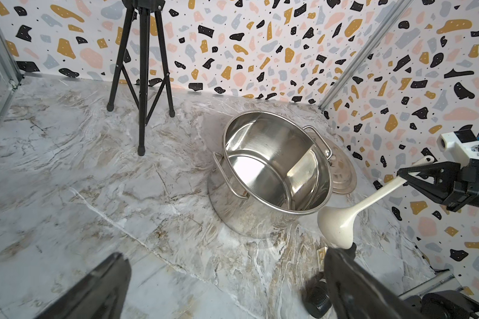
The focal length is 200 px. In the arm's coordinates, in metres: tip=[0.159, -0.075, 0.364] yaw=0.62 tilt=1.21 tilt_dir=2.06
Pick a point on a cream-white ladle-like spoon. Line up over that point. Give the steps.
Cream-white ladle-like spoon: at (335, 218)
Spot straight below the gripper: (160, 316)
Gap right in the picture ≈ 0.323 m
Gap up in the picture ≈ 0.154 m
Picture right, in the arm's axes = (cos(yaw), sin(yaw)) = (cos(0.62), sin(0.62)) = (0.814, 0.581)
Picture up, in the arm's axes = (-sin(yaw), cos(yaw)) = (-0.581, 0.814)
Move = gap right * picture right + gap up * picture up = 0.323 * (0.814, 0.581) + 0.154 * (-0.581, 0.814) = (0.173, 0.313) m
Target = tip + move = (0.159, -0.075) + (0.173, 0.313) = (0.332, 0.238) m
Length of the move = sqrt(0.173^2 + 0.313^2) = 0.358 m
Lined up already (within 0.02 m)? 0.358 >= 0.02, so no
